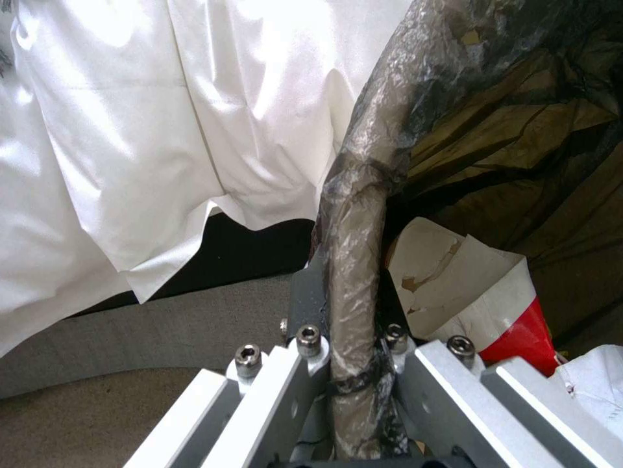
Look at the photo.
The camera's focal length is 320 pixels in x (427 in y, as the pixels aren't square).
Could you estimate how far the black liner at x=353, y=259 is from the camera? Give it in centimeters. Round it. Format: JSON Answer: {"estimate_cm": 10}
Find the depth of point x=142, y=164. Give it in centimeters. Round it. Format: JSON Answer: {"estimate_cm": 28}
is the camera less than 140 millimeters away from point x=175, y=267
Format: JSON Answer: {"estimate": false}
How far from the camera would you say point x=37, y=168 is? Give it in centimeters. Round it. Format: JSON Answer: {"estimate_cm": 27}
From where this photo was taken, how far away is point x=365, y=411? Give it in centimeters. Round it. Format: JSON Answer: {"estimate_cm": 9}
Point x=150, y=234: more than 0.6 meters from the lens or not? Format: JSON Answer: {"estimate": false}
